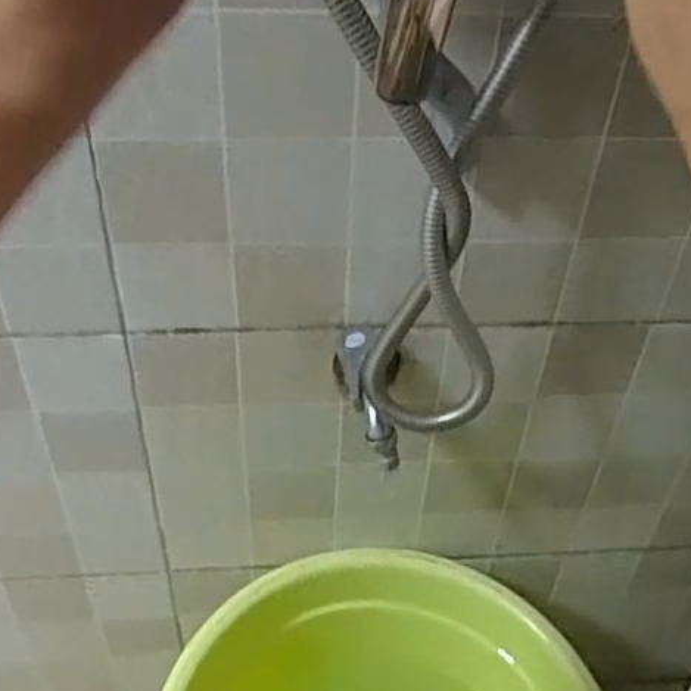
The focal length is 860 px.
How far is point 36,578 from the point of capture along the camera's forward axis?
2.592 feet

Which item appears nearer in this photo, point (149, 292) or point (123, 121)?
point (123, 121)

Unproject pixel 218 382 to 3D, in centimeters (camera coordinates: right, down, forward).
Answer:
(-9.2, 2.7, 62.8)

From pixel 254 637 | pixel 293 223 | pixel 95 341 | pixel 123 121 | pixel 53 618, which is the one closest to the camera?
pixel 123 121

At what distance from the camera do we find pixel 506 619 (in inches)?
29.83

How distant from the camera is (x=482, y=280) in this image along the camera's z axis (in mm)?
583

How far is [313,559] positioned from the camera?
77.6cm

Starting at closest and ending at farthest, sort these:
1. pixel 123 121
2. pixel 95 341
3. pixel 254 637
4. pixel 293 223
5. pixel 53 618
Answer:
pixel 123 121, pixel 293 223, pixel 95 341, pixel 254 637, pixel 53 618

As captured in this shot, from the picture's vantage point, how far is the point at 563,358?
63.8 cm

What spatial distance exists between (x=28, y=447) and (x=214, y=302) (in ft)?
0.676

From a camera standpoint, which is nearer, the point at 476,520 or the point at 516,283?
the point at 516,283

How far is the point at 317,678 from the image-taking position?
84.0cm

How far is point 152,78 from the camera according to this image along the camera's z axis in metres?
0.469

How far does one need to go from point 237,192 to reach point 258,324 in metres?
0.105

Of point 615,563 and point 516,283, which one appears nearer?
point 516,283

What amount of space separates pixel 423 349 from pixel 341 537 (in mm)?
234

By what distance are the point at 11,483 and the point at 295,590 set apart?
0.256 metres

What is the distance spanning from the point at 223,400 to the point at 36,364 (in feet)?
0.438

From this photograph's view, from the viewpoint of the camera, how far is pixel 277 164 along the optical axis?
51.3cm

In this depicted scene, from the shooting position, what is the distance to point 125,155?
1.642 feet

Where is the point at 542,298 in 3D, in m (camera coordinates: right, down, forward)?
(0.138, -0.033, 0.601)

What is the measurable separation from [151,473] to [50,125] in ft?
1.702

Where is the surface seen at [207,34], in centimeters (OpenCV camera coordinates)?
(-7.3, -16.4, 45.3)
